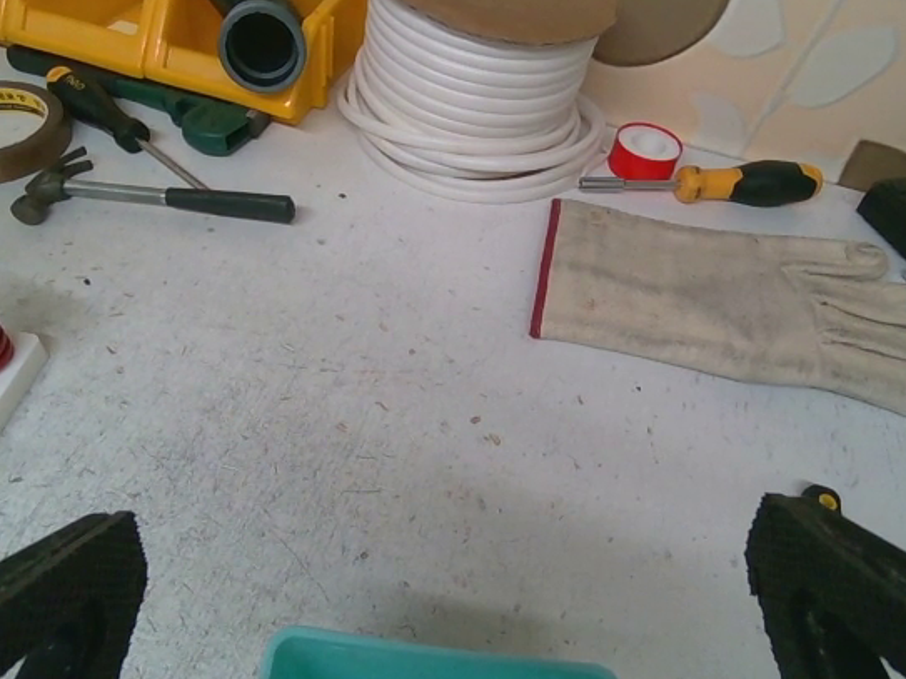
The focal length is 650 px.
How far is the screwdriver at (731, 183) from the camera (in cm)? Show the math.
Real span ≈ 18.0 cm
Endpoints: (579, 183), (821, 183)
Apparent span = 821 − 579 = 242 px
Distance from the camera = focal length × real span / apparent span = 650 × 18.0 / 242 = 48.3 cm
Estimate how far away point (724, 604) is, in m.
0.283
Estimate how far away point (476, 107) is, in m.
0.418
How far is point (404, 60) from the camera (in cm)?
41.7
